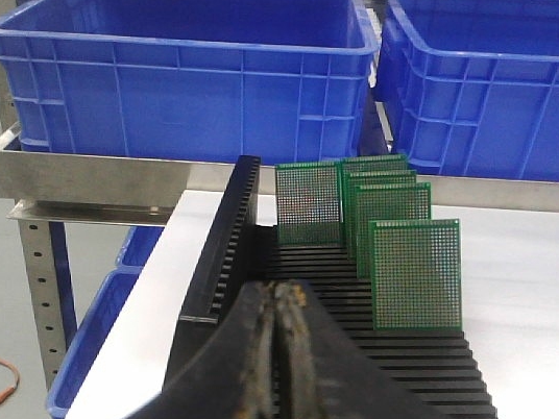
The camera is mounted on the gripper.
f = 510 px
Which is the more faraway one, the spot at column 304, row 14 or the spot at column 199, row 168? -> the spot at column 304, row 14
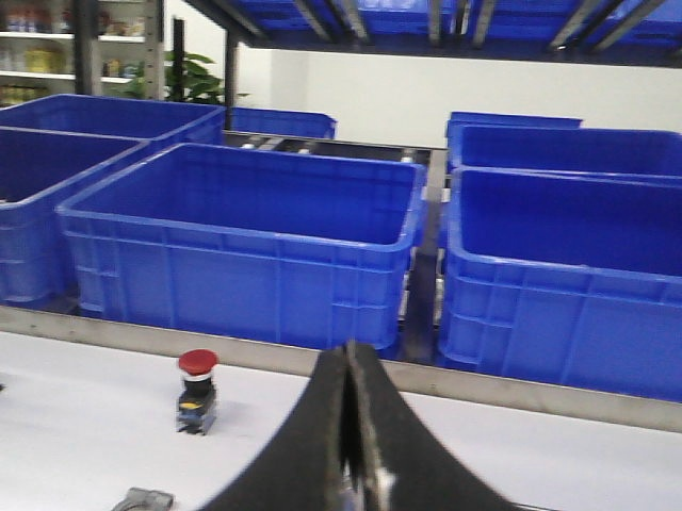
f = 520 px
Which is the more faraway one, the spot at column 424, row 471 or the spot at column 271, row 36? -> the spot at column 271, row 36
